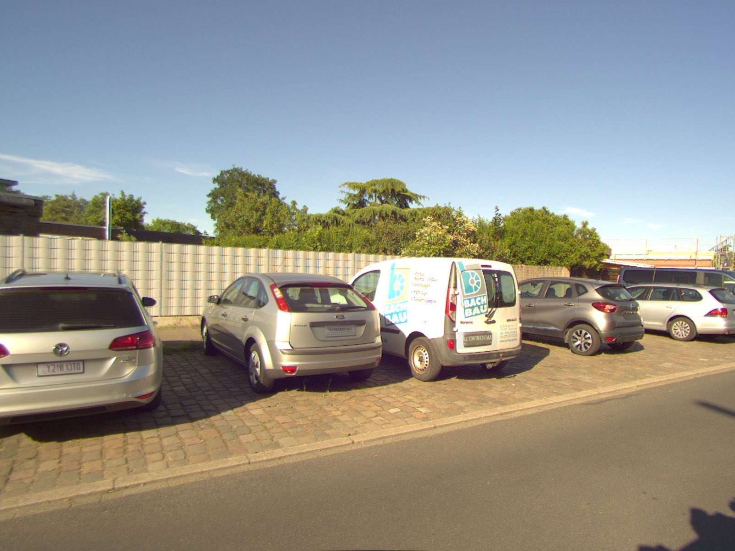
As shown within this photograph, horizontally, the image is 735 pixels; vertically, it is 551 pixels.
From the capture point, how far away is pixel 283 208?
21.5m

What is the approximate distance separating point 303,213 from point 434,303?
14.8 metres

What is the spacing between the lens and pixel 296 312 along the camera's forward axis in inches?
215

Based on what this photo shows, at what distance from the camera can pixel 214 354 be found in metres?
7.76

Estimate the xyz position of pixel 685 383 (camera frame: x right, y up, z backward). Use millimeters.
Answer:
(4782, -1553, -6685)

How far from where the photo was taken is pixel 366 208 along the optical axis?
19.3 m

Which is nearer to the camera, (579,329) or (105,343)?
(105,343)

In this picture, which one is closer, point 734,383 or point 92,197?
point 734,383

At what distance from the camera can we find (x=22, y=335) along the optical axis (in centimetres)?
377

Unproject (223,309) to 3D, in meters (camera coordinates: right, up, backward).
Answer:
(-2.20, -0.50, -6.96)

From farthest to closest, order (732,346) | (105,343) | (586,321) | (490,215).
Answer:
(490,215), (732,346), (586,321), (105,343)

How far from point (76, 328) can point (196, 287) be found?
711 centimetres

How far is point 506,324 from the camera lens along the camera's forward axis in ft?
22.7

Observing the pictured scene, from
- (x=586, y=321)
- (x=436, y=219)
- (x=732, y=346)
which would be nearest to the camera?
(x=586, y=321)

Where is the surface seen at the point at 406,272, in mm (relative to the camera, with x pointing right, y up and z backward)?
(617, 46, -7068)

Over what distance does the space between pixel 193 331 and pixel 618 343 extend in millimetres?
9381

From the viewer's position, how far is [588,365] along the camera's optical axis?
7.73 m

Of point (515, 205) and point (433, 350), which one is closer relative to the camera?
point (433, 350)

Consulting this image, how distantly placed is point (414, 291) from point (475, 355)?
1273mm

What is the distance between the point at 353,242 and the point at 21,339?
1358 centimetres

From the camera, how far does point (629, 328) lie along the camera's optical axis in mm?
9286

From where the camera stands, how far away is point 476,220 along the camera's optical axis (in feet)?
63.9

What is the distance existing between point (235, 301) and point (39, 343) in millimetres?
2991
